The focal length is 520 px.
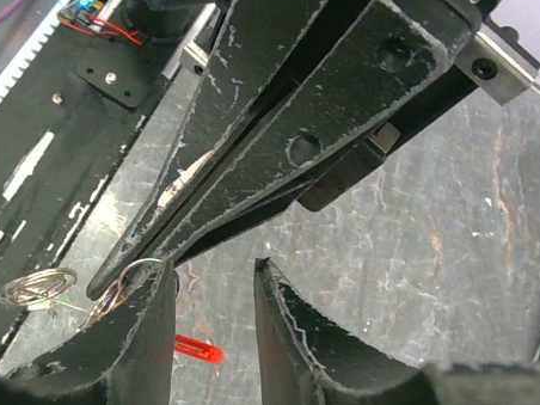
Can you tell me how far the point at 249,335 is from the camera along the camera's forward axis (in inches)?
18.93

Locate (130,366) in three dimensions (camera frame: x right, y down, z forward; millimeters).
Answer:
(-21, 25, 76)

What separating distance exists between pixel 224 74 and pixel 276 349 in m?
0.07

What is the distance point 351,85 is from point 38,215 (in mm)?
378

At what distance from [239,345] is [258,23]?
39.3 cm

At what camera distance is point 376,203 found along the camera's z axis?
570 mm

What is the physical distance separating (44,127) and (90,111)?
0.142 ft

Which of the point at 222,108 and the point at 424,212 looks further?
the point at 424,212

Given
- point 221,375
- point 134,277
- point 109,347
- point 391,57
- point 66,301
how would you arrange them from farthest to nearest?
point 221,375, point 66,301, point 134,277, point 391,57, point 109,347

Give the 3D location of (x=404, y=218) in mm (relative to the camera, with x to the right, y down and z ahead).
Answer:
(145, 17, 579)

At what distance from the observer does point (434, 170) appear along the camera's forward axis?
0.61 meters

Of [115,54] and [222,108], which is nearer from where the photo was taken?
[222,108]

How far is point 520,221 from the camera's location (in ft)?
2.11

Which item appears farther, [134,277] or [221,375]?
[221,375]

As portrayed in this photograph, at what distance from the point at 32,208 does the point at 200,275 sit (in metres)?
0.16

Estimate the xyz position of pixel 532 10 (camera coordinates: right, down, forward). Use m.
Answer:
(0.336, -0.248, 0.702)

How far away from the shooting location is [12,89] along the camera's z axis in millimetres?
441

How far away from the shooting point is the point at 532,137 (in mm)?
683

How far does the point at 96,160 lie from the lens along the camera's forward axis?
0.46 m

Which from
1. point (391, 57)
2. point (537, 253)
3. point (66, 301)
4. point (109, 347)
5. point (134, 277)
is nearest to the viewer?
point (109, 347)

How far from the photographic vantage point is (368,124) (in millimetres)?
128

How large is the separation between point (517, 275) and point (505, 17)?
1.140ft

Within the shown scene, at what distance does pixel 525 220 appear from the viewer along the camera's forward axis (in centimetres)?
64.7
